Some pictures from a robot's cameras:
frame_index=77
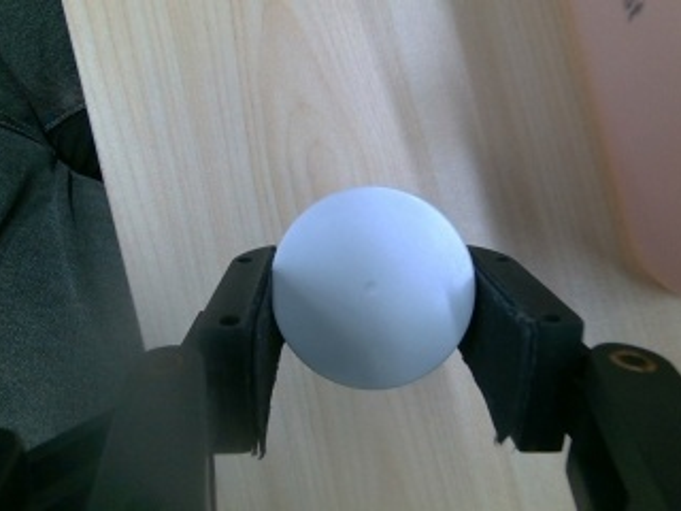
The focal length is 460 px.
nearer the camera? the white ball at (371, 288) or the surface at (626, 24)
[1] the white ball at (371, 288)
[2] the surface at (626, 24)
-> [1] the white ball at (371, 288)
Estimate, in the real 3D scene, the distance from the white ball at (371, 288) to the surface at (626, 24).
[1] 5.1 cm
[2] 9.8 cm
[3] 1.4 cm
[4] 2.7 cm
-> [2] 9.8 cm
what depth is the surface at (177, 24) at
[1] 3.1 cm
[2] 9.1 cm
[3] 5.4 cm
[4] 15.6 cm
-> [4] 15.6 cm
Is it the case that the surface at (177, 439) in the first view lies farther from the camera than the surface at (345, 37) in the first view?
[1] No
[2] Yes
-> [1] No
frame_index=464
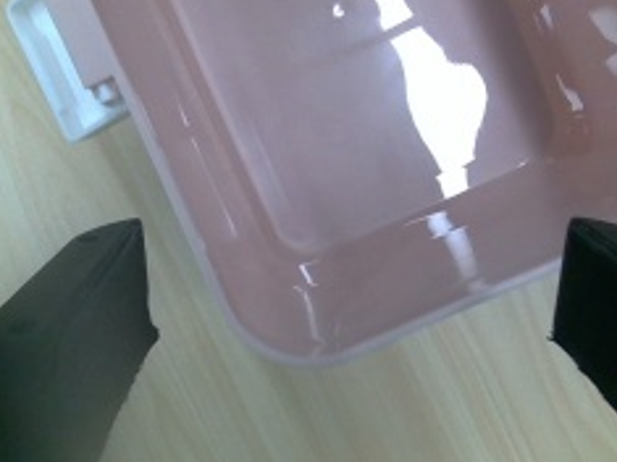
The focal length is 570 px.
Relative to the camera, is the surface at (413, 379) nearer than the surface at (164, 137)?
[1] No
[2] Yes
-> [1] No
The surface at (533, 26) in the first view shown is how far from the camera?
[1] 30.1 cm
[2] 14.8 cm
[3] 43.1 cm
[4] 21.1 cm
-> [2] 14.8 cm
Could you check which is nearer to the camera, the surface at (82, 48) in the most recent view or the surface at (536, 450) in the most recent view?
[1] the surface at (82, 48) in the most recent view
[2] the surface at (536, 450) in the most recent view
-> [1] the surface at (82, 48) in the most recent view
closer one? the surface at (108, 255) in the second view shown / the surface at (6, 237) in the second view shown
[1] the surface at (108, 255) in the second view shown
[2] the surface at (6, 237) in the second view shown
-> [1] the surface at (108, 255) in the second view shown
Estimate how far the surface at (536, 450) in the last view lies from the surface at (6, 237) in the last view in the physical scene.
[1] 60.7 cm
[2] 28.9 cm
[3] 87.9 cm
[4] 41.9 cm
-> [2] 28.9 cm
